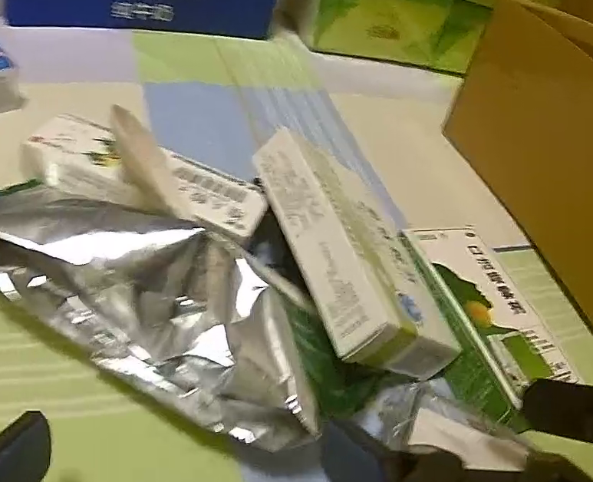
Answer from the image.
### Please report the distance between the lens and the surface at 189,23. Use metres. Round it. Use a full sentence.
The distance from the camera to the surface at 189,23 is 0.46 m.

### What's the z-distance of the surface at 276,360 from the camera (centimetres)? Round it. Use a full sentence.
The surface at 276,360 lies at roughly 20 cm from the camera.

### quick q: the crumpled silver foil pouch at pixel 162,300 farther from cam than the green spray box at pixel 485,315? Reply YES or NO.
NO

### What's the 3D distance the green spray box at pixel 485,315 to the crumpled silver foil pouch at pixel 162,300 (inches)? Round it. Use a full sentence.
A straight line from the green spray box at pixel 485,315 to the crumpled silver foil pouch at pixel 162,300 would be 6 in long.

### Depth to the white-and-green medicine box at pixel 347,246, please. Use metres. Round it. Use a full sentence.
In this image, the depth of the white-and-green medicine box at pixel 347,246 is roughly 0.24 m.

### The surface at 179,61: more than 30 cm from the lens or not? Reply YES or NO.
YES

